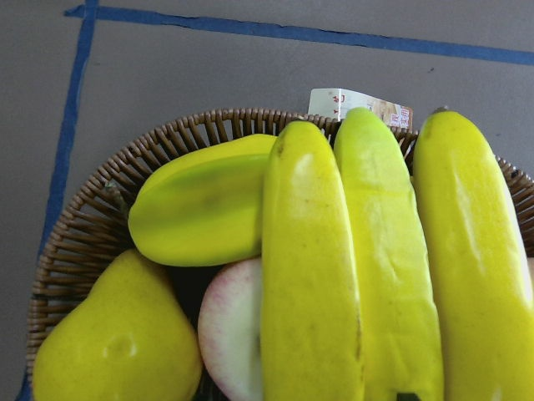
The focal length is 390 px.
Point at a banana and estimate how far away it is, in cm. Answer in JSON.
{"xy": [310, 336], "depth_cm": 13.5}
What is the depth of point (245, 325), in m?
0.168
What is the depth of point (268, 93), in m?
0.268
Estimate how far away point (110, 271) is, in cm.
20.1
